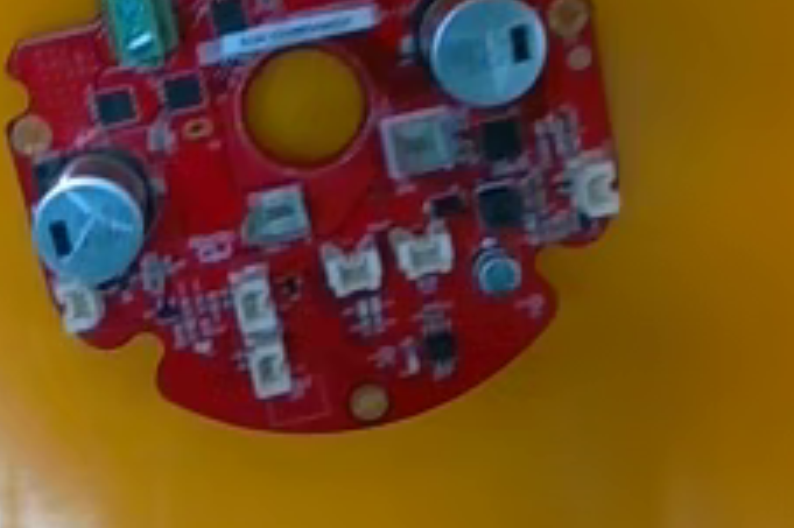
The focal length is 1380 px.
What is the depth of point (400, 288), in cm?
21.7
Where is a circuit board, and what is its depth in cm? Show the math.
Position in the image: (484, 120)
Edges: (29, 219), (599, 76)
Size in the image = √((599 - 29)² + (219 - 76)²) = 588 px
Real size ≈ 8.9 cm
Distance from the camera = focal length · real size / size in the image = 1380 · 8.9 / 588 = 20.9 cm
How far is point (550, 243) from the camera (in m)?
0.216
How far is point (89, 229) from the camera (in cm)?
19.7
